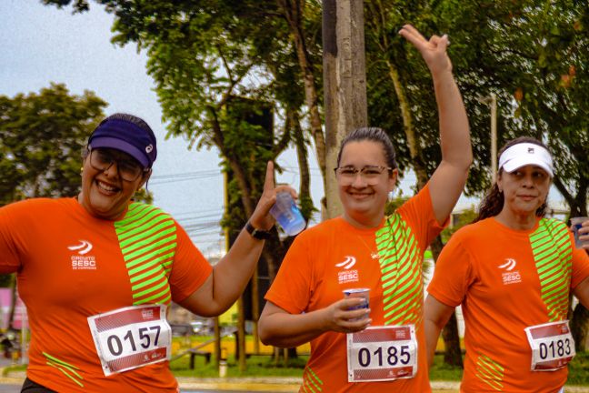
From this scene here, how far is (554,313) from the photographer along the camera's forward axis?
4914 mm

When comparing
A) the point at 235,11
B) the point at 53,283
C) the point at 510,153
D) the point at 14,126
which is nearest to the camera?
the point at 53,283

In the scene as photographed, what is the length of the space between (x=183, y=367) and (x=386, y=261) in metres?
25.1

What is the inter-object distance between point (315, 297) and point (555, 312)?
151 centimetres

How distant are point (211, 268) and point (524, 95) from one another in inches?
587

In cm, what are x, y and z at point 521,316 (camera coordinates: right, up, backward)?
(111, -58, -484)

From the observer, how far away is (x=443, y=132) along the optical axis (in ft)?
14.1

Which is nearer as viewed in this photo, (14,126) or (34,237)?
(34,237)

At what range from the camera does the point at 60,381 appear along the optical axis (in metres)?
3.73

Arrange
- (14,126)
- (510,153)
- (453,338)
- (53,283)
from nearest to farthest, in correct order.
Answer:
(53,283), (510,153), (453,338), (14,126)

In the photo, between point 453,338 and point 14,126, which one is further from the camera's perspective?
point 14,126

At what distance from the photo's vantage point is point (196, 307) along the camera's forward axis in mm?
4348

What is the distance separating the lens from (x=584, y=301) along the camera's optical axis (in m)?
5.08

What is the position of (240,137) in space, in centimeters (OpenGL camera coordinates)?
(-125, 136, -2297)

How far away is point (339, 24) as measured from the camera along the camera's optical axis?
8188 mm

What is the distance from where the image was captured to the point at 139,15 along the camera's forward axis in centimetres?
1722

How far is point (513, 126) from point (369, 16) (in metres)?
4.99

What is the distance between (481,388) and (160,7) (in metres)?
13.4

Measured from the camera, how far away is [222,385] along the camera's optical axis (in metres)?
21.8

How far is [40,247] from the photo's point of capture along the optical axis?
3.83 metres

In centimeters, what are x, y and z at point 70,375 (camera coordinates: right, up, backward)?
(-85, -68, -375)

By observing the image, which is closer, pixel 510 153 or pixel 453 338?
pixel 510 153

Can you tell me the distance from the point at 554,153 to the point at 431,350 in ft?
57.4
